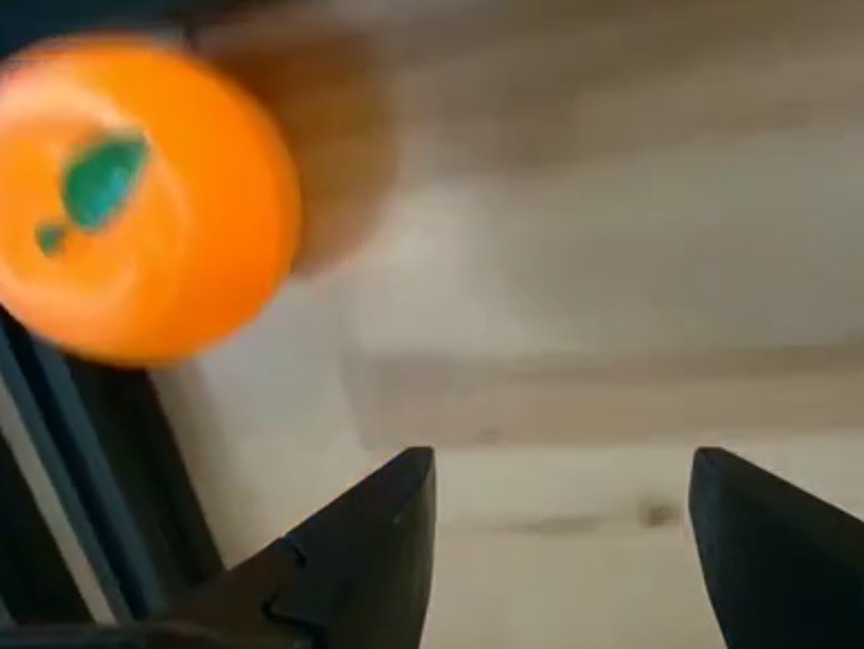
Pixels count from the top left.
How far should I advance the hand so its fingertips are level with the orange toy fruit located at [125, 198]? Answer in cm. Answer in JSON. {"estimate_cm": 0.7}
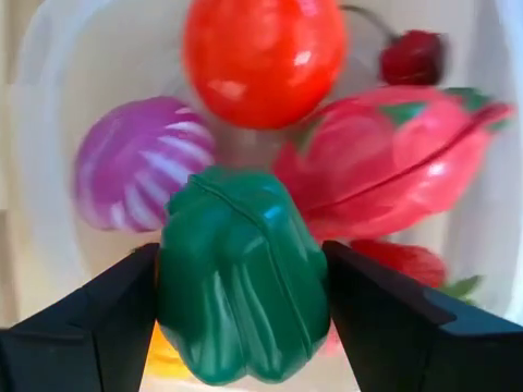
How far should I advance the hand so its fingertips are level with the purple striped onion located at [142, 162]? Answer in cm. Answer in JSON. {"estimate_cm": 1.7}
